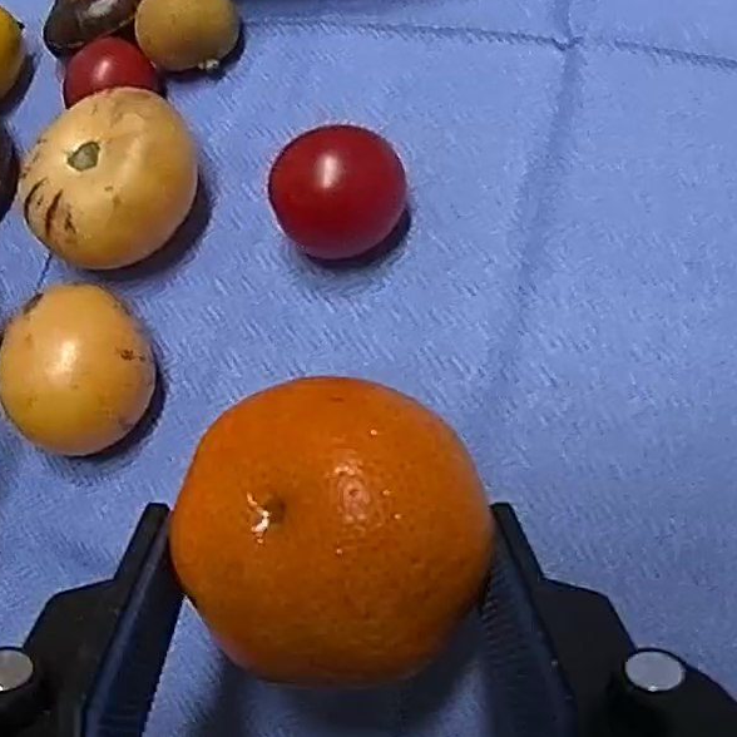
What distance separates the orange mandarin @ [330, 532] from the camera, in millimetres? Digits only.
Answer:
94
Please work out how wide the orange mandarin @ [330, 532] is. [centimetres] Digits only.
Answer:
4.5
